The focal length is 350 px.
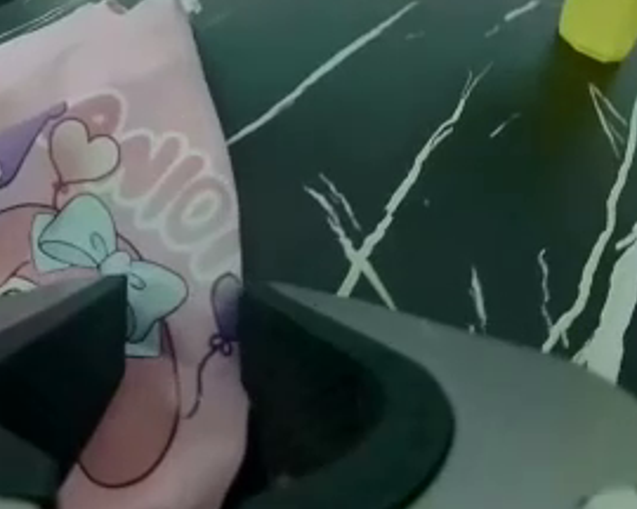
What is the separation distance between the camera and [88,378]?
0.081 metres

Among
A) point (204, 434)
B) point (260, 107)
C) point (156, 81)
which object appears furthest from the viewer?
point (260, 107)

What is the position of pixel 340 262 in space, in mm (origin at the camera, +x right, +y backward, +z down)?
(8, -132, 3)

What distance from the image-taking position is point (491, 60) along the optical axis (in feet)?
0.596

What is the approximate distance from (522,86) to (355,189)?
113mm

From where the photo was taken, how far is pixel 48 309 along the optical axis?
0.067 m

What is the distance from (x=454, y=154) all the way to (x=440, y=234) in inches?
1.55

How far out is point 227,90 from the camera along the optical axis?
0.165 meters

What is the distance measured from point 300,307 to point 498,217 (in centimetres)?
9.0

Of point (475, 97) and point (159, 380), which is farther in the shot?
point (475, 97)

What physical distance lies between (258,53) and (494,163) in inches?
5.30

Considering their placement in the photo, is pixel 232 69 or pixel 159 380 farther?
pixel 232 69

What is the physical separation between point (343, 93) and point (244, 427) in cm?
14.7

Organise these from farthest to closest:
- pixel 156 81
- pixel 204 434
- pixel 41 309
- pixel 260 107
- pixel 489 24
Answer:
pixel 489 24, pixel 260 107, pixel 156 81, pixel 204 434, pixel 41 309

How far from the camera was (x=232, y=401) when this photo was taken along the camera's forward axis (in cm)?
11.7

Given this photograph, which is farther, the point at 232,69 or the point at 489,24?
the point at 489,24

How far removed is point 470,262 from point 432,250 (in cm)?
1.4

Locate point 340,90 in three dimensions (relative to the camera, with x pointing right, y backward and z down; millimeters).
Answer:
(15, -168, -78)

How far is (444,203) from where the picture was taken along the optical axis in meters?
0.143

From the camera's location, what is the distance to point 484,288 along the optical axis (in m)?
0.130

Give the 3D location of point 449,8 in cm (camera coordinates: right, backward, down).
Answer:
(9.8, -20.4, -15.0)

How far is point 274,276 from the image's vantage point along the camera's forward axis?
0.419ft

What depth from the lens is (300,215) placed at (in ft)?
0.454
